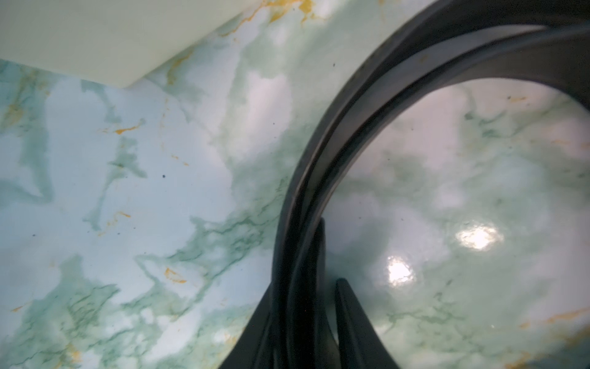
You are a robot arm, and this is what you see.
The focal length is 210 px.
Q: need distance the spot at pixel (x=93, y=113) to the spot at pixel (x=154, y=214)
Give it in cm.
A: 5.4
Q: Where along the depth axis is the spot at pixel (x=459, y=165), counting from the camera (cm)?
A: 8.5
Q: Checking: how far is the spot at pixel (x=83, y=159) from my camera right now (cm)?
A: 10.3
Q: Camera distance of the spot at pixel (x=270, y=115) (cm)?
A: 9.1
